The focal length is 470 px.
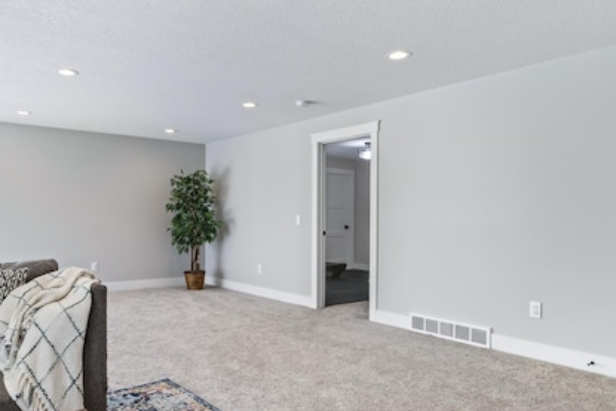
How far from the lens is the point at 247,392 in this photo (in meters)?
2.90

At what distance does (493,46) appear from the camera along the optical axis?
360 cm

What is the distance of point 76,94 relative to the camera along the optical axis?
4.54 meters

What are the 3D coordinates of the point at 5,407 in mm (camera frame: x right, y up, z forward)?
(-1215, -809, 1719)

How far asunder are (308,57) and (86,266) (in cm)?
463

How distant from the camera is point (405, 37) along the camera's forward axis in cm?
337

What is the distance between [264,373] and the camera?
328cm

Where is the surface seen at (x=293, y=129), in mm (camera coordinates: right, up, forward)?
(-211, 958, 6201)

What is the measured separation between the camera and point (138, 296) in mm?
6246

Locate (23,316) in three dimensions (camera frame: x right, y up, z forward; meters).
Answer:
(-1.27, -0.49, 1.95)

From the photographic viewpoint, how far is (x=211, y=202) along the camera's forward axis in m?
7.27

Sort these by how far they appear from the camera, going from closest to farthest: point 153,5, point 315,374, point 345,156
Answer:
point 153,5 < point 315,374 < point 345,156

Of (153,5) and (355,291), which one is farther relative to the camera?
(355,291)

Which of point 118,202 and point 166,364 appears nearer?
point 166,364

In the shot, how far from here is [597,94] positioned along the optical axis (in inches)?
146

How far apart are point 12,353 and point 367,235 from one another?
8.76m

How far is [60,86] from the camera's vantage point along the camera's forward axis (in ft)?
14.0

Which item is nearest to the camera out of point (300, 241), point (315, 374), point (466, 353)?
point (315, 374)

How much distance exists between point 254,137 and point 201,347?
367 cm

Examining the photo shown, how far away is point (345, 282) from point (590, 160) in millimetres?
4915

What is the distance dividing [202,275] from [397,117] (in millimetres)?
3676

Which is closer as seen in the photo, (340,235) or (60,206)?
(60,206)

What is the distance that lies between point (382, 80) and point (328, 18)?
1439mm
